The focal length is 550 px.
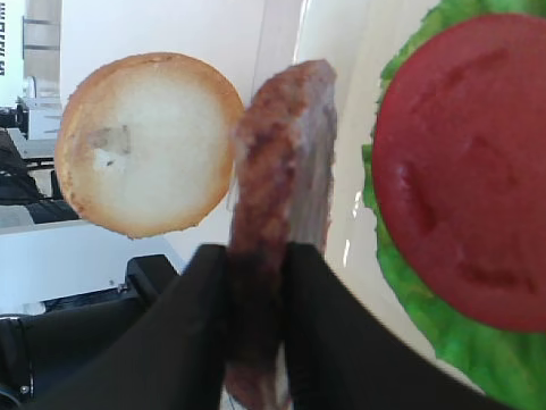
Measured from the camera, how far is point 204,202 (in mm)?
294

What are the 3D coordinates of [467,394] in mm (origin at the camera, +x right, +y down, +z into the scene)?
(22, 22, 67)

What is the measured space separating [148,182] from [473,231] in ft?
0.543

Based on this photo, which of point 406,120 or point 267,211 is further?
point 406,120

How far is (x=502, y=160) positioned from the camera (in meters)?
0.143

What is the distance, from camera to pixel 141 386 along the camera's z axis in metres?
0.068

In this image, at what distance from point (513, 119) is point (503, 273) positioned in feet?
0.129

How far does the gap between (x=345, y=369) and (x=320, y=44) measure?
168 millimetres

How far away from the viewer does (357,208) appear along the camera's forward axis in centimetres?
23.6

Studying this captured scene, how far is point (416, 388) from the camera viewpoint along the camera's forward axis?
0.068 meters

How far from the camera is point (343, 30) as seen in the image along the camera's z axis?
218 millimetres

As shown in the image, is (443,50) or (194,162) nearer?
(443,50)

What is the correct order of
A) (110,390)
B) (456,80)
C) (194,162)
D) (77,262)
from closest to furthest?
(110,390) < (456,80) < (194,162) < (77,262)

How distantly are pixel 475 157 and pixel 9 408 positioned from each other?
32.6cm

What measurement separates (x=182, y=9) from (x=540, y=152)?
0.290m

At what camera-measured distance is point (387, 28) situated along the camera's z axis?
210 millimetres

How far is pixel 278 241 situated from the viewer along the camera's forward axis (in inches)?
4.26

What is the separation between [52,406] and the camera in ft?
0.206

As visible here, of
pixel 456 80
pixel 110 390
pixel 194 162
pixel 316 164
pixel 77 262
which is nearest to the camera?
pixel 110 390

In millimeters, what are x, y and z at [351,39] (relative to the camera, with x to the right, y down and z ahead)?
(32, -67, 221)

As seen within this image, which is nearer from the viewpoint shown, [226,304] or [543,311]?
[226,304]

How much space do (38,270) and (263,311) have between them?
91.9 cm

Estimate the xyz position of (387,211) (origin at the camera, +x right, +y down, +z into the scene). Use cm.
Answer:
(3.6, 0.2, 17.6)
